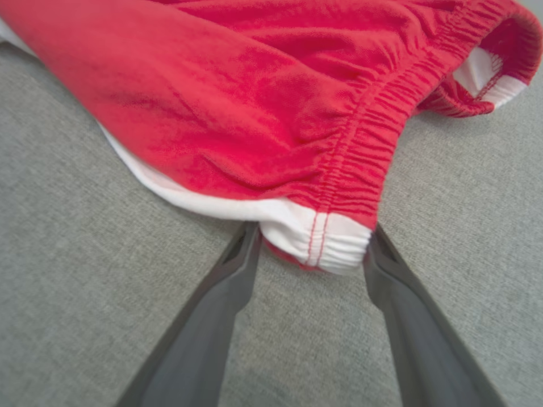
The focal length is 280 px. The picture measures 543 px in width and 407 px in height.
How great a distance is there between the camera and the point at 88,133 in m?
0.129

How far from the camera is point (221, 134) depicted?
0.115 m

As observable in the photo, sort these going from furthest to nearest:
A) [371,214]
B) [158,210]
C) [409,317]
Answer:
[158,210] > [371,214] > [409,317]

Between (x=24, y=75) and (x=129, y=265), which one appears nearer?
(x=129, y=265)

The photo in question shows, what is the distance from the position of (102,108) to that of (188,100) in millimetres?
40

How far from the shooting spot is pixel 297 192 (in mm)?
101

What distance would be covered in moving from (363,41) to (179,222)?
0.105m

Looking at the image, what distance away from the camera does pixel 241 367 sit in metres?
0.101

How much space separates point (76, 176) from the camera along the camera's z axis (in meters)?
0.122

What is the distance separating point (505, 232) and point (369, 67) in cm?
10.8

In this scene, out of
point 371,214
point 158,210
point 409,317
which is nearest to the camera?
point 409,317

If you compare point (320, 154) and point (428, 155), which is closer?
point (320, 154)

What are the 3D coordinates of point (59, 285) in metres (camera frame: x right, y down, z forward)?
(-0.077, 0.030, 0.107)

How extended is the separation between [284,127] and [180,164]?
0.045 meters

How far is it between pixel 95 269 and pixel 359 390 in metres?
0.108

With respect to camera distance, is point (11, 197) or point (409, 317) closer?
point (409, 317)

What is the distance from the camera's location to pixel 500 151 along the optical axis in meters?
0.152

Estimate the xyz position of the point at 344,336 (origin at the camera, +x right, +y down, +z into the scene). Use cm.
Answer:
(2.8, 5.2, 10.6)

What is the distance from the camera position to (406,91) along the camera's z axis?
0.344ft

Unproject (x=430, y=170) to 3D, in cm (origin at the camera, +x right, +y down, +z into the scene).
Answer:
(8.4, -1.8, 13.9)

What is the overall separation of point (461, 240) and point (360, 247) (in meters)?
0.068

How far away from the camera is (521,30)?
116mm

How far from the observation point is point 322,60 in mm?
115
